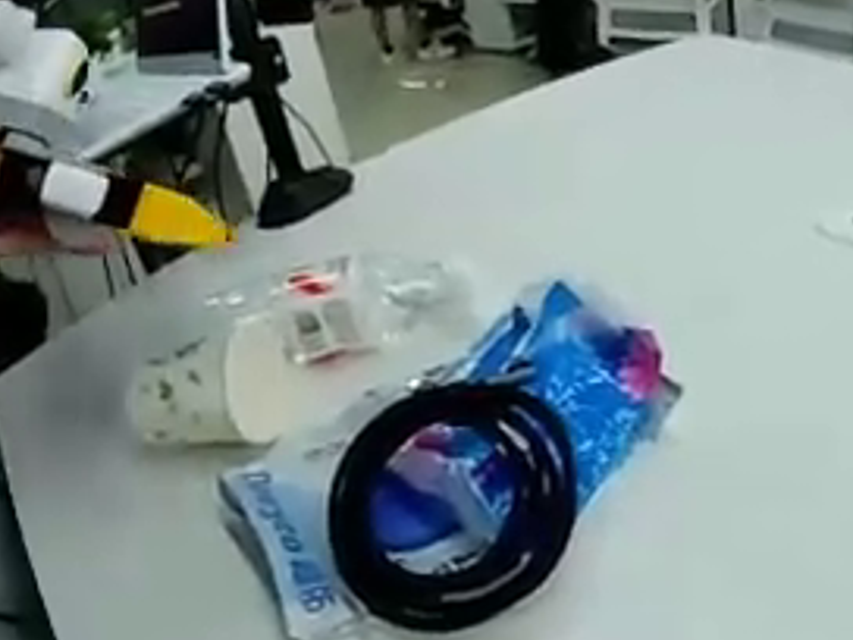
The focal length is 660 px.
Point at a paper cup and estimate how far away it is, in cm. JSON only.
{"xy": [233, 387], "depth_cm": 34.4}
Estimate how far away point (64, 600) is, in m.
0.32
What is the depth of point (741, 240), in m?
0.44
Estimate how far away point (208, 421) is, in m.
0.35
